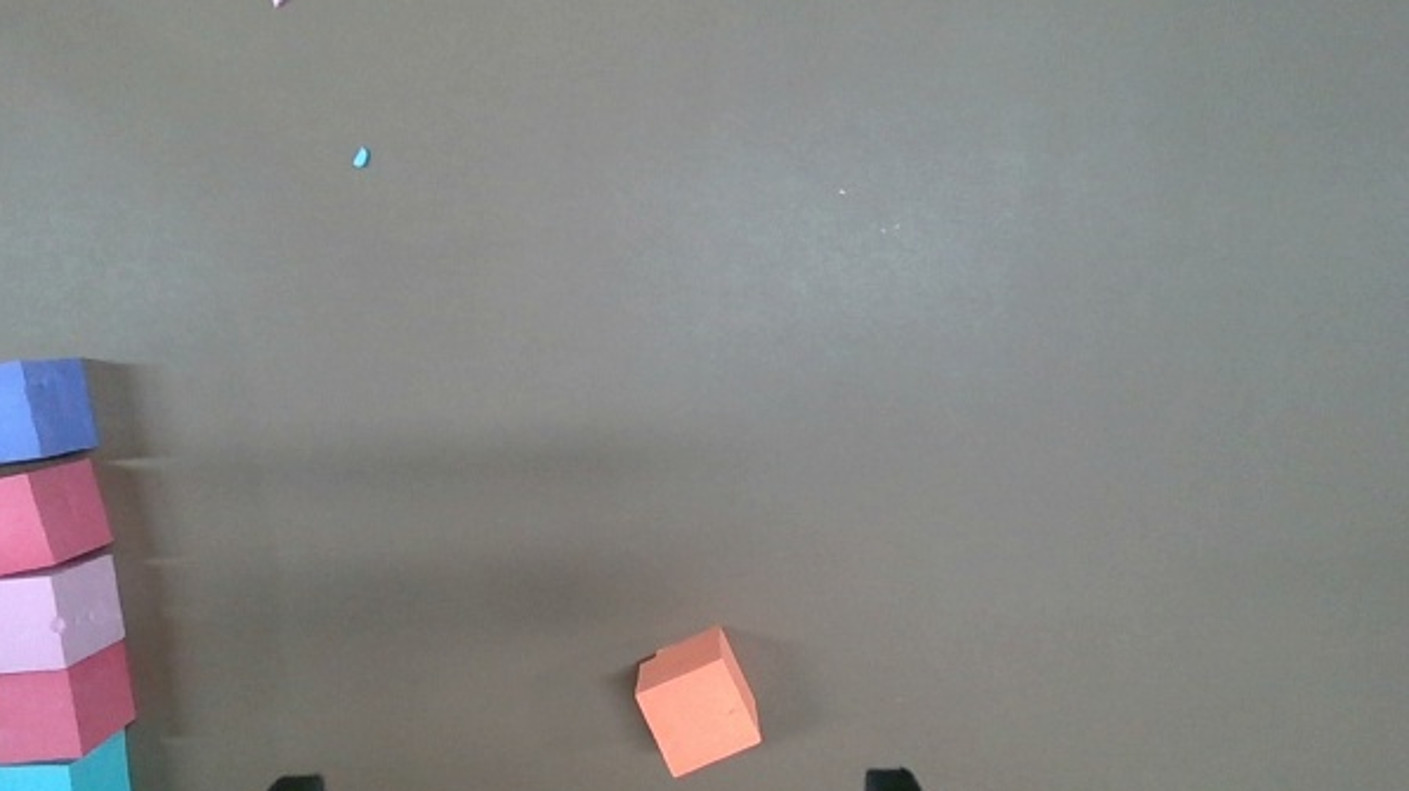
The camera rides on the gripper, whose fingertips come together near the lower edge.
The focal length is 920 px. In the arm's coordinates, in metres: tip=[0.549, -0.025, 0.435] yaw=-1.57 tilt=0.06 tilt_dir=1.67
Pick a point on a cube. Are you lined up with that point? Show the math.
Cube: pixel (697, 707)
Spot straight below the gripper: (675, 459)
Error right in the image ~ 0.013 m
Error up in the image ~ -0.145 m
Image right, in the arm's axes = (cos(yaw), sin(yaw)) = (cos(-1.57), sin(-1.57)) = (0.001, -1.000)
Image up, in the arm's axes = (-sin(yaw), cos(yaw)) = (1.000, 0.001)
Move = error right * image right + error up * image up = 0.013 * (0.001, -1.000) + (-0.145) * (1.000, 0.001) = (-0.145, -0.013) m
Goal = tip + move = (0.549, -0.025) + (-0.145, -0.013) = (0.404, -0.038) m
Length of the move = sqrt((-0.145)**2 + (-0.013)**2) = 0.146 m
Lined up (within 0.02 m)? 0.146 >= 0.02, so no
